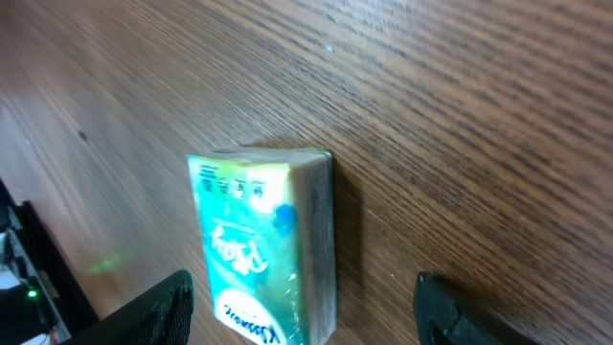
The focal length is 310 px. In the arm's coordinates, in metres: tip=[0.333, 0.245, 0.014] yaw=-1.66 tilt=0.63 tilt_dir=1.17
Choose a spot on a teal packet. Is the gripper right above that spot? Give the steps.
Teal packet: at (261, 187)
Going straight down, the gripper lands at: (317, 273)
Offset right in the image: about -0.017 m
Offset up in the image: about 0.029 m
Image right, in the arm's axes = (cos(yaw), sin(yaw)) = (cos(-1.66), sin(-1.66)) = (-0.089, -0.996)
Image up, in the arm's axes = (-sin(yaw), cos(yaw)) = (0.996, -0.089)
Move = offset right * image right + offset up * image up = -0.017 * (-0.089, -0.996) + 0.029 * (0.996, -0.089) = (0.030, 0.014) m
Target = tip + move = (0.333, 0.245) + (0.030, 0.014) = (0.363, 0.259) m
Distance to move = sqrt(0.030^2 + 0.014^2) = 0.033 m
Lined up (within 0.02 m)? 0.033 >= 0.02, so no
